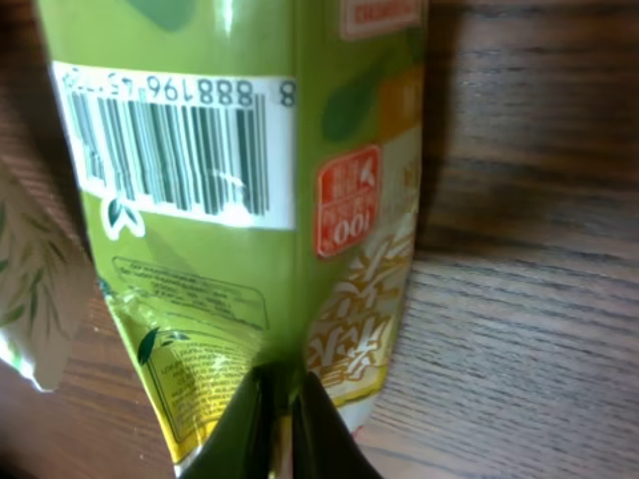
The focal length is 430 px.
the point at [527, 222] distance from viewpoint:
9.5 cm.
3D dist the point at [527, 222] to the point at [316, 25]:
6.7 cm.
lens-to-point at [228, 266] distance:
6.3 cm.
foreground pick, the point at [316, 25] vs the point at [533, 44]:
The point at [316, 25].
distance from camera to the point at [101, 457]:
24.1 cm.
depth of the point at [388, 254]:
8.6 cm.
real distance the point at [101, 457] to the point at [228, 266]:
24.5 cm.
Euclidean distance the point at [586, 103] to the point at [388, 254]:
4.5 cm.
